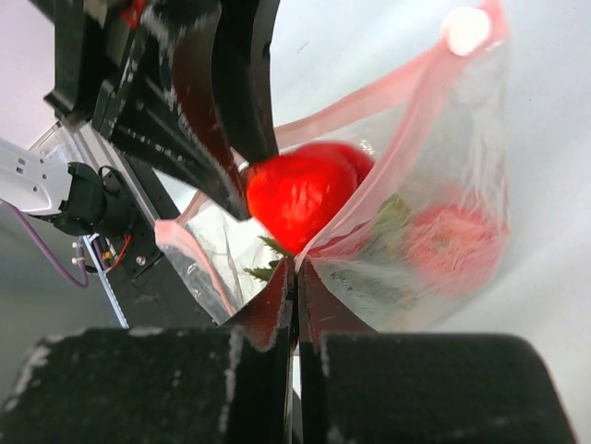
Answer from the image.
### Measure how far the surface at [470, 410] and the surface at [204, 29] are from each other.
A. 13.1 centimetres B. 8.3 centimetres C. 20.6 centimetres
A

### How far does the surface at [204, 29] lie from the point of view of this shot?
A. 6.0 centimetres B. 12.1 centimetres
B

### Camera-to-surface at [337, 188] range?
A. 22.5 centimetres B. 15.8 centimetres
B

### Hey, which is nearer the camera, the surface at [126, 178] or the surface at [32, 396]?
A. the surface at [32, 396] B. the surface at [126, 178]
A

